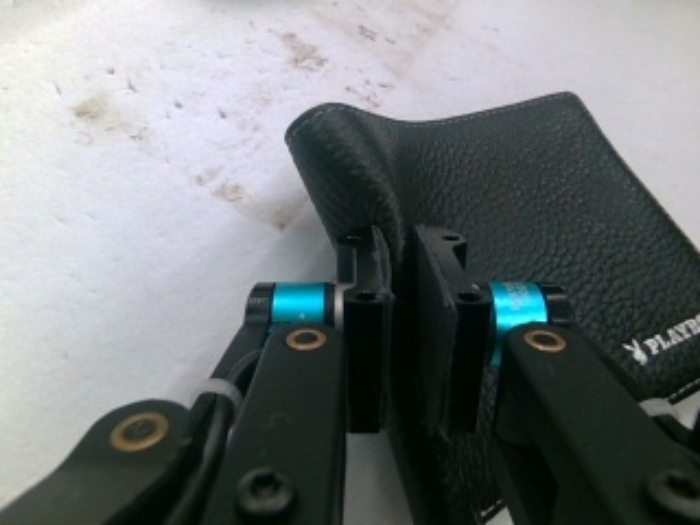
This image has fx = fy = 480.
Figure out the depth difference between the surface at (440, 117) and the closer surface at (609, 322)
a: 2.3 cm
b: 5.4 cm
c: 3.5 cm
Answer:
b
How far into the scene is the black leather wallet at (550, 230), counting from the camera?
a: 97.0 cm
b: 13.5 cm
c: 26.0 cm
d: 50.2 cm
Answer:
b
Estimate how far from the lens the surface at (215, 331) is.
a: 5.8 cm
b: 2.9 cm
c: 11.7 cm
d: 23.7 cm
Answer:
c
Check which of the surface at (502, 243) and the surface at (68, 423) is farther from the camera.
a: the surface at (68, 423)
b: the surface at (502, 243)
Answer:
b
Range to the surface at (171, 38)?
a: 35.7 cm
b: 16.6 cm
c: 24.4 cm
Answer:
b
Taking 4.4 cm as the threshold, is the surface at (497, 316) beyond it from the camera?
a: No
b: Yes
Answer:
b
